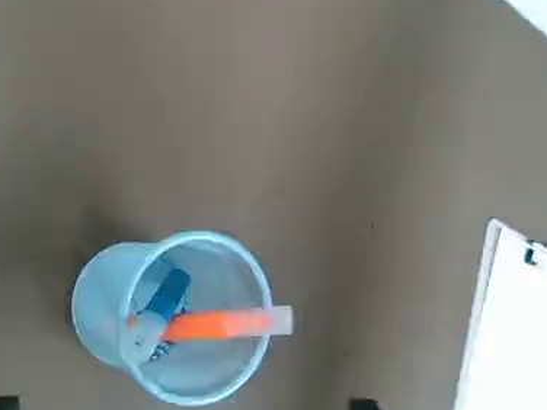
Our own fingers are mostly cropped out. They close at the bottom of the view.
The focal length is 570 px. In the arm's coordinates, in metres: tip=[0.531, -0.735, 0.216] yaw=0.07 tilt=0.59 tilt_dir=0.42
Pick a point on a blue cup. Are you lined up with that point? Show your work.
Blue cup: pixel (101, 304)
Where the gripper would land: (18, 328)
Gap right in the picture ≈ 0.033 m
Gap up in the picture ≈ 0.017 m
Picture right, in the arm's axes = (cos(yaw), sin(yaw)) = (cos(0.07), sin(0.07)) = (0.998, 0.070)
Picture up, in the arm's axes = (-sin(yaw), cos(yaw)) = (-0.070, 0.998)
Move = gap right × picture right + gap up × picture up = 0.033 × (0.998, 0.070) + 0.017 × (-0.070, 0.998) = (0.032, 0.019) m
New position = tip + move = (0.531, -0.735) + (0.032, 0.019) = (0.563, -0.716) m
Distance to move = √(0.032² + 0.019²) = 0.037 m
Lined up (within 0.02 m)? 0.037 ≥ 0.02, so no
